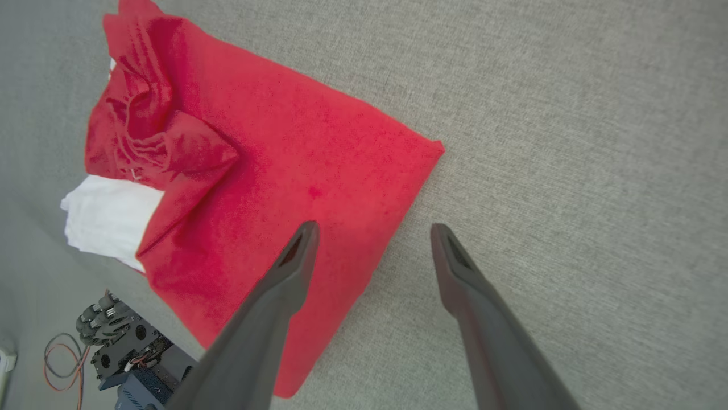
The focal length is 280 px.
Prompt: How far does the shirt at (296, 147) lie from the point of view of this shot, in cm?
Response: Around 14.7 centimeters.

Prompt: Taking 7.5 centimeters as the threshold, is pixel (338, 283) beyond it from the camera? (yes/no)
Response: yes

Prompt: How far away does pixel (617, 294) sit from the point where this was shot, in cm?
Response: Somewhere near 12.4 centimeters.

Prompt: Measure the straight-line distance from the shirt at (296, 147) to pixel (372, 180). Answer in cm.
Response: It's about 4.4 centimeters.

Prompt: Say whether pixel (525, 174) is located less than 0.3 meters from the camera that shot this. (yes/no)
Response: yes

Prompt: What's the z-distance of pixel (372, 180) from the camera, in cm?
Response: I'd estimate 13.9 centimeters.

